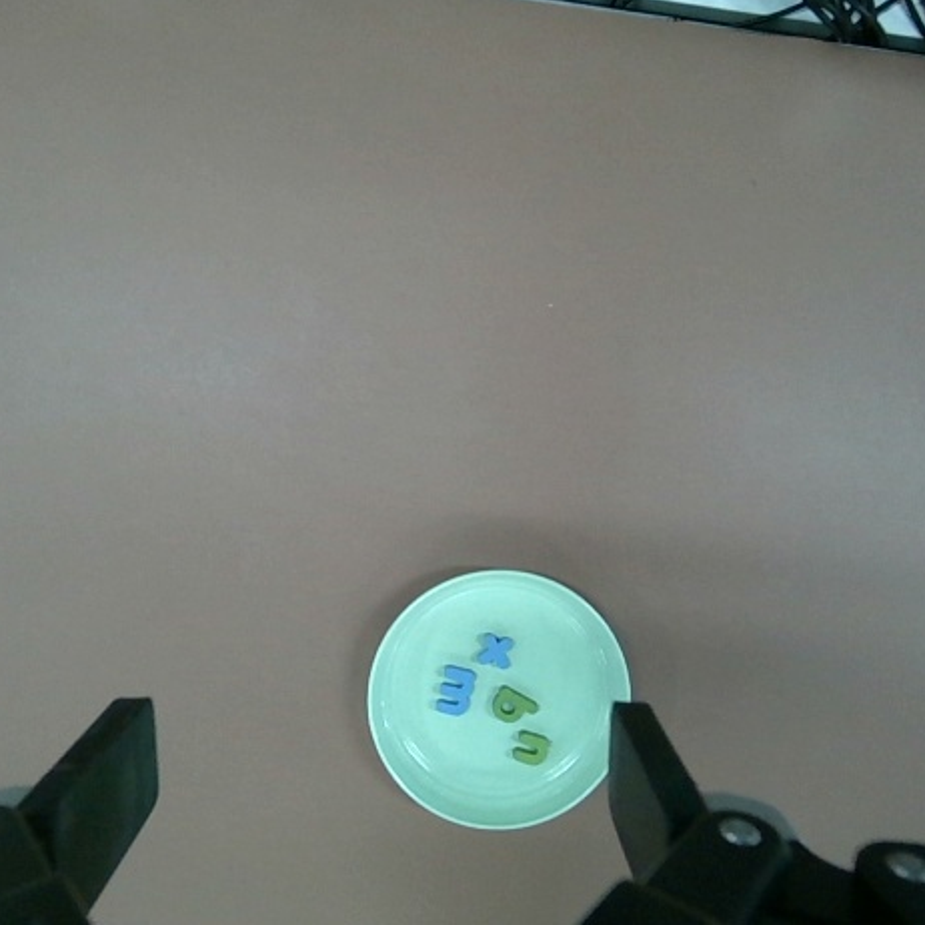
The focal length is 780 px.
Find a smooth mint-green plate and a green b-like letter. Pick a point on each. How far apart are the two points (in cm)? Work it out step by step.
Smooth mint-green plate: pixel (489, 763), depth ≈ 61.1 cm
Green b-like letter: pixel (511, 703), depth ≈ 60.4 cm
Offset in the image plane ≈ 5.3 cm
Depth offset = 61.1 - 60.4 = 0.7 cm
Total distance = √(offset in the image plane² + depth offset²) = √(5.3² + 0.7²) = 5.3 cm
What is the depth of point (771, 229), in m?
0.610
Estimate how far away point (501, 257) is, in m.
0.608
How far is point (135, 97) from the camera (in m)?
0.601
